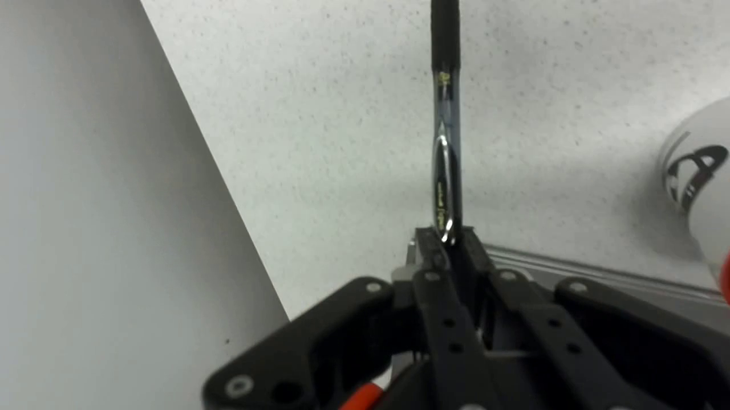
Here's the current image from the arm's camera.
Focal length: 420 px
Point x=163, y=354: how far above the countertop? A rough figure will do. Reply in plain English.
It's 9 cm up.
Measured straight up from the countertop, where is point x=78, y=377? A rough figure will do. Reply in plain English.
Its height is 14 cm.
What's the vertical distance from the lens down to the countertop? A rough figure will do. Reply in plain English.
It's 27 cm up.
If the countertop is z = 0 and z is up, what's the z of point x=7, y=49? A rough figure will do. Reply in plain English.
It's 5 cm up.
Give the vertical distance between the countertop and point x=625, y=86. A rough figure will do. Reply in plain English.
Its height is 0 cm.
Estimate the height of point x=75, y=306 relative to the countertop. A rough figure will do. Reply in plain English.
Its height is 12 cm.
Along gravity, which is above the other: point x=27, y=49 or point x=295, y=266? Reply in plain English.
It's point x=27, y=49.
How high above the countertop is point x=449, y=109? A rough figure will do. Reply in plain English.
Its height is 12 cm.
